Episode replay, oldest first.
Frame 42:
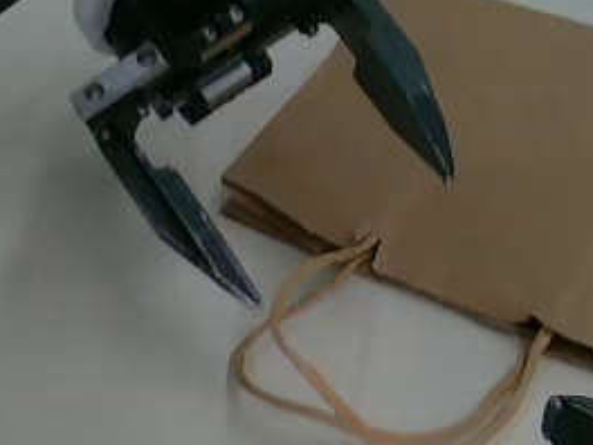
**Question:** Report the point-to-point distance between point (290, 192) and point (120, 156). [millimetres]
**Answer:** 81 mm.

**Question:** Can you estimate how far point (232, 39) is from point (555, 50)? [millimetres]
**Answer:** 187 mm.

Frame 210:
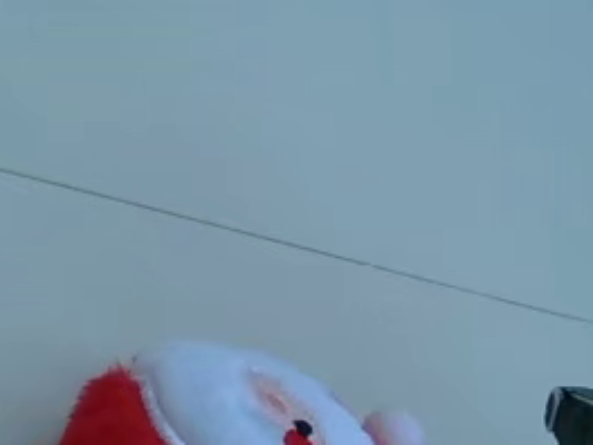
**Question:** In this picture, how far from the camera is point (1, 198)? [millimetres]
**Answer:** 235 mm.

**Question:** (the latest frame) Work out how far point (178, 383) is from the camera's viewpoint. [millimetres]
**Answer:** 166 mm.

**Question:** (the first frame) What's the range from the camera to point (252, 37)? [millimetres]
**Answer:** 284 mm.

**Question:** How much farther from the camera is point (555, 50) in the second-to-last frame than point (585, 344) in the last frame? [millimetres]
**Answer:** 102 mm.

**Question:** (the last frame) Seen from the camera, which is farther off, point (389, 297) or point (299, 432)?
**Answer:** Point (389, 297).

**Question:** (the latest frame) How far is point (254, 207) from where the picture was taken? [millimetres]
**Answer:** 280 mm.

